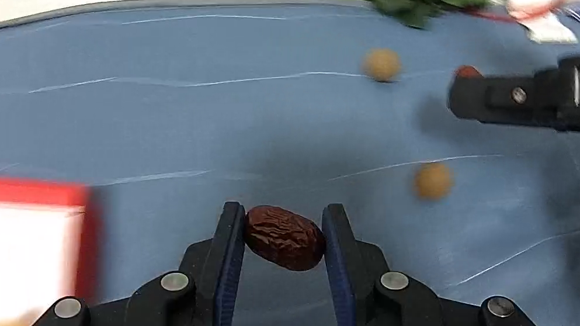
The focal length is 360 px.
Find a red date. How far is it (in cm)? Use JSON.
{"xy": [282, 236], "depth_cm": 11.6}
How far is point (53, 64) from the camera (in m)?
0.24
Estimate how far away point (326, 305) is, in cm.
15.6
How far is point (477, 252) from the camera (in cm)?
16.9
